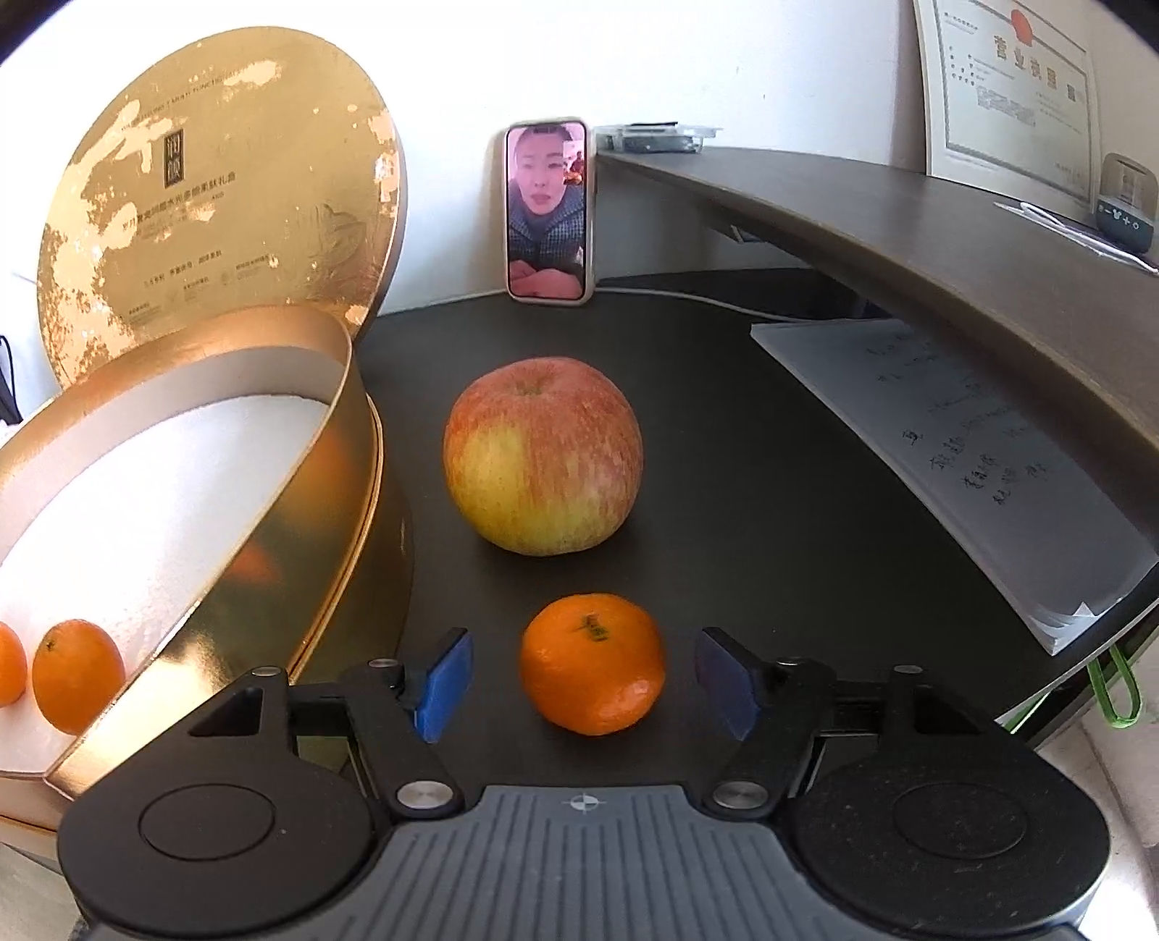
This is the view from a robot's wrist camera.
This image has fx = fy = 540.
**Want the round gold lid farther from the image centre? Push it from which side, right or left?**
Right.

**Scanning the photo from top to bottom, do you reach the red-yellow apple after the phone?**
Yes.

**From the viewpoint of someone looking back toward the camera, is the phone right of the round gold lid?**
No.

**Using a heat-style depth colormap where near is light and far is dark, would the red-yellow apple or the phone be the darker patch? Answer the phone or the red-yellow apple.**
The phone.

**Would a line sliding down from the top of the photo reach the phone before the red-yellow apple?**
Yes.

